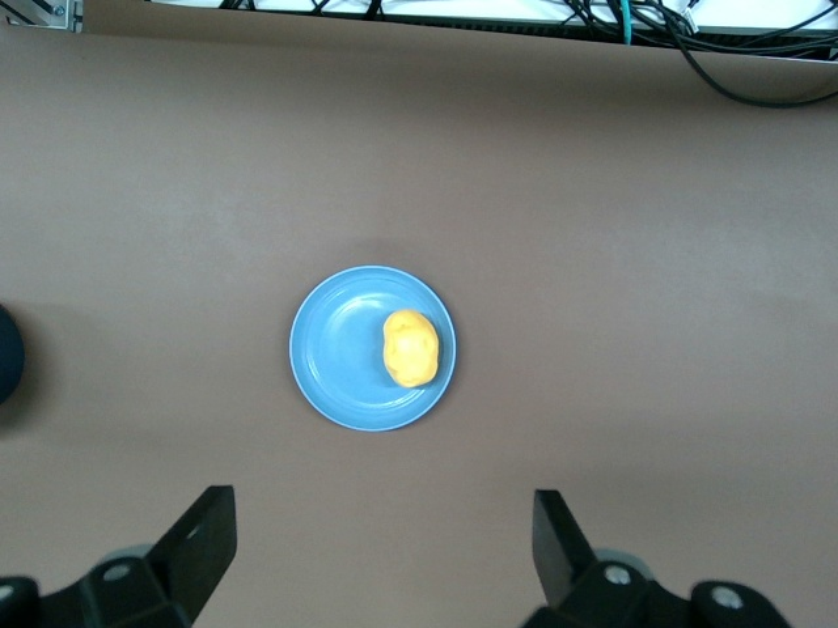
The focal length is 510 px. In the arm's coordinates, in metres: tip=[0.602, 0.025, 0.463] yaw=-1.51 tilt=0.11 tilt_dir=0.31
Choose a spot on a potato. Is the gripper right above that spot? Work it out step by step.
Potato: at (410, 347)
Going straight down, the gripper lands at: (419, 370)
Error right in the image ≈ -0.009 m
Error up in the image ≈ 0.025 m
Image right, in the arm's axes = (cos(yaw), sin(yaw)) = (cos(-1.51), sin(-1.51)) = (0.061, -0.998)
Image up, in the arm's axes = (-sin(yaw), cos(yaw)) = (0.998, 0.061)
Move = error right * image right + error up * image up = -0.009 * (0.061, -0.998) + 0.025 * (0.998, 0.061) = (0.024, 0.011) m
Goal = tip + move = (0.602, 0.025) + (0.024, 0.011) = (0.626, 0.036) m
Distance to move = sqrt(0.024^2 + 0.011^2) = 0.026 m
Lined up (within 0.02 m)? 0.026 >= 0.02, so no
